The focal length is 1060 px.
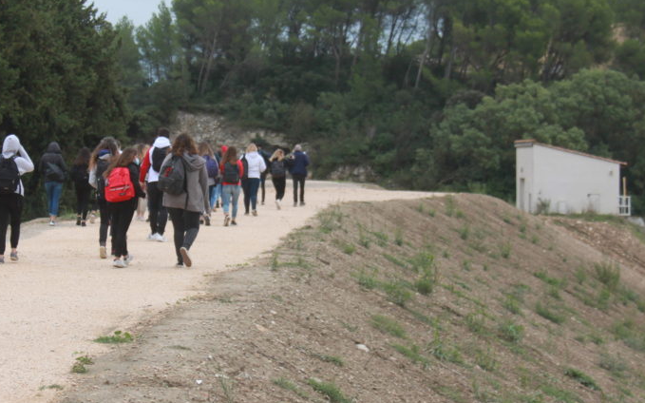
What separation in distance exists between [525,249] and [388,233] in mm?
7344

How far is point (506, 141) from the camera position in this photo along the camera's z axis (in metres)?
70.9

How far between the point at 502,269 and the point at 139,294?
15.7 metres

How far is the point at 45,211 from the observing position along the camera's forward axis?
137 ft

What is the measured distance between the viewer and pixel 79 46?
52.6m

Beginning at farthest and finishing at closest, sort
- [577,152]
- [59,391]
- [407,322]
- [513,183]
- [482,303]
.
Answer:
[513,183], [577,152], [482,303], [407,322], [59,391]

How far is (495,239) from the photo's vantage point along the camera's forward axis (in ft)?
101

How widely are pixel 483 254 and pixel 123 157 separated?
1496cm

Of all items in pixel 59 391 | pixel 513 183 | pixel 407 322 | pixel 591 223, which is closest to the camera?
pixel 59 391

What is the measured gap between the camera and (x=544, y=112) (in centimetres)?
7046

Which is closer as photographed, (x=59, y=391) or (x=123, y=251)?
(x=59, y=391)

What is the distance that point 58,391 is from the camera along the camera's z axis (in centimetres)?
706

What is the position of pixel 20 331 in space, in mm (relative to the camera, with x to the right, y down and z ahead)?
(-2709, 1167, 9302)

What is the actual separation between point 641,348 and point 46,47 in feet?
96.7

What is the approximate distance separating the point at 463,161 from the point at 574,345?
182 feet

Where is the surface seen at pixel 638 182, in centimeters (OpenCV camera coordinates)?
(1985, -123, 6928)

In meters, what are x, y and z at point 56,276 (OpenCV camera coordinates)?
(-3.48, 0.98, 13.61)

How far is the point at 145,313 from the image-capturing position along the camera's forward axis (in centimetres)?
1051

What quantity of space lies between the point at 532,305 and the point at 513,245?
8.84m

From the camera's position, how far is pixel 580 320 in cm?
2309

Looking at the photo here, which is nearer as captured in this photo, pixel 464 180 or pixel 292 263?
pixel 292 263

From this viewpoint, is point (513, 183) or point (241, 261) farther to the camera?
point (513, 183)

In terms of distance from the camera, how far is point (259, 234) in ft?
68.4
